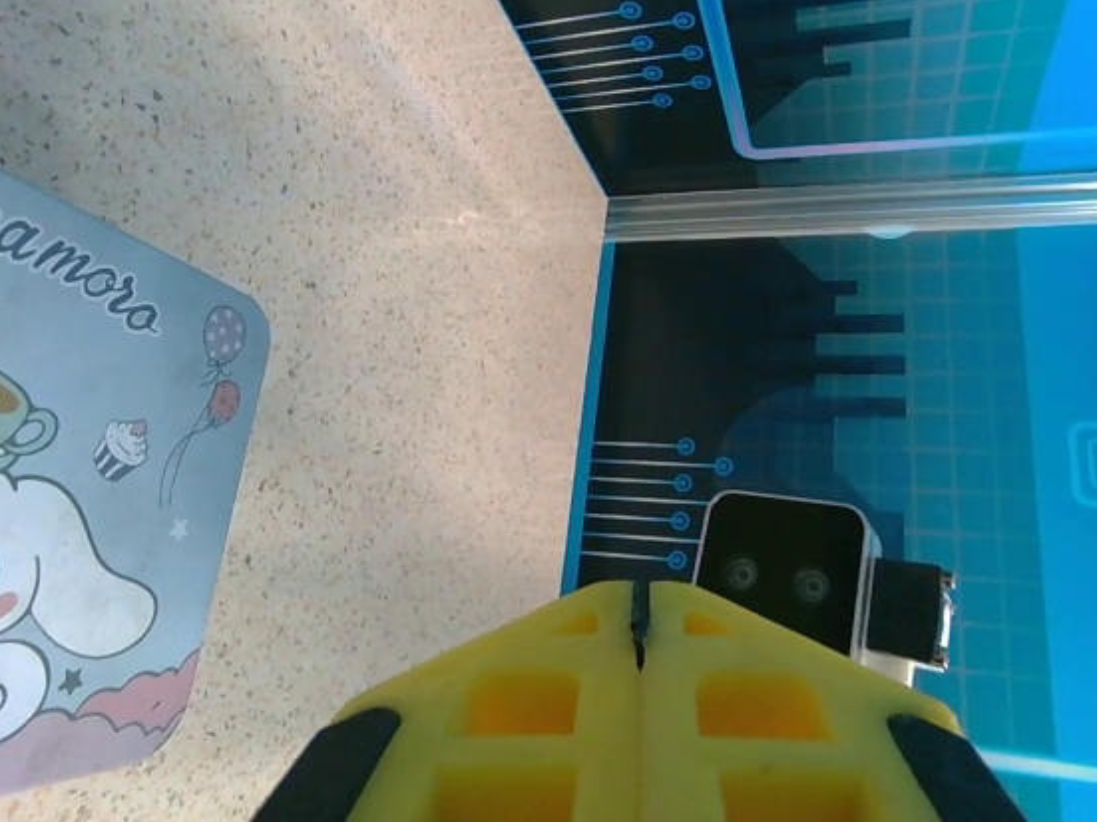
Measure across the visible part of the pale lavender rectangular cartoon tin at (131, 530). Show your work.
Real size ~ 13.2 cm
Opposite edges: (131, 239), (131, 761)
Size in pixels = 761 - 239 = 522 px
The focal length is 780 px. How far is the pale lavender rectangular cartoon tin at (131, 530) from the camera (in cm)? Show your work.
Depth = focal length * real size / size in pixels = 780 * 13.2 / 522 = 19.7 cm
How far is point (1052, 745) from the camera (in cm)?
60.9
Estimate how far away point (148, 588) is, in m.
0.199
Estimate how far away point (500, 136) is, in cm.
57.7
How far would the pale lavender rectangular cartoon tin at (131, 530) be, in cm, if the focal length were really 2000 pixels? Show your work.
Depth = focal length * real size / size in pixels = 2000 * 13.2 / 522 = 50.6 cm
